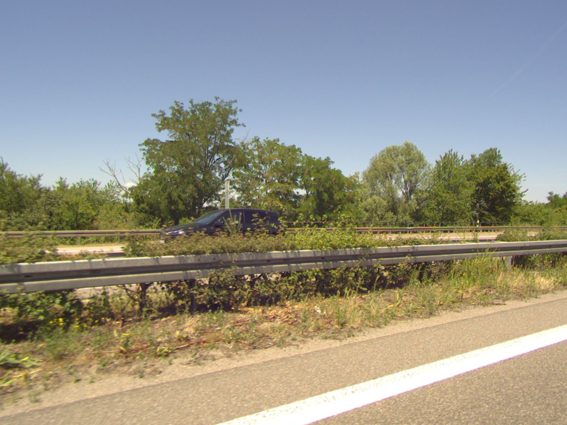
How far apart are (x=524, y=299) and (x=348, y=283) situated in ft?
9.72

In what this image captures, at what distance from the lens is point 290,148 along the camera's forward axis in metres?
37.6

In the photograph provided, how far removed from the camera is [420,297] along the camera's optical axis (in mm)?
6434

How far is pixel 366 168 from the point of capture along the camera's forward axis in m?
56.5

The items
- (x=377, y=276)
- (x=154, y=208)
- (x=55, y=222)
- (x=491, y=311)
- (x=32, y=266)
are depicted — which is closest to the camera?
(x=32, y=266)

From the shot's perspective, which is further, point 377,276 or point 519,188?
point 519,188

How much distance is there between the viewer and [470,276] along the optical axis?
801 cm

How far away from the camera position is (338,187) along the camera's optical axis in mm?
34175

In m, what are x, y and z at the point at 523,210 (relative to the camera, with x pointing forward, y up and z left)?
(56.46, 0.24, -32.35)

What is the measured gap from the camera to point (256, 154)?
112ft

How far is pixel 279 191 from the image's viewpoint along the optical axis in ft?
127

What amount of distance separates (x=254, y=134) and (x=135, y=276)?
33804 millimetres

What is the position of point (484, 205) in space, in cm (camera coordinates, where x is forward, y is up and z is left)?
(5406, 97, -2605)

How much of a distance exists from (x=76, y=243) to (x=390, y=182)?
128ft

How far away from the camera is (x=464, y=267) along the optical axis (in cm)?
848

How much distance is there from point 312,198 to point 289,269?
27205mm

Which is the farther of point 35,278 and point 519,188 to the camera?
point 519,188

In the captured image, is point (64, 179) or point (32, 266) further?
point (64, 179)

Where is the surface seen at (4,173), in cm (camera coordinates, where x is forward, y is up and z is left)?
(2433, 232, 1712)

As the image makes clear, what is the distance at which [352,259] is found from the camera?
6.72 meters

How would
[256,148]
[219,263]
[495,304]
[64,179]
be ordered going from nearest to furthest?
1. [219,263]
2. [495,304]
3. [256,148]
4. [64,179]

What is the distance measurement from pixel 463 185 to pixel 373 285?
51.7m

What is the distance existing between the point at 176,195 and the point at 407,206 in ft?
111
